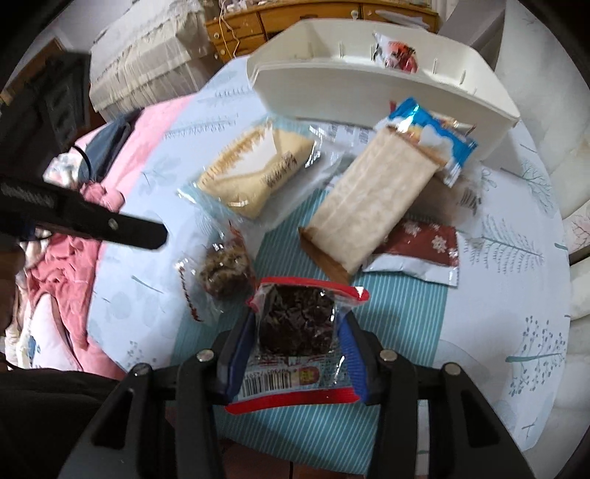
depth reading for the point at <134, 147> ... 57 centimeters
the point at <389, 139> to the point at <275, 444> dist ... 27 centimeters
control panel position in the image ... No control panel in this image
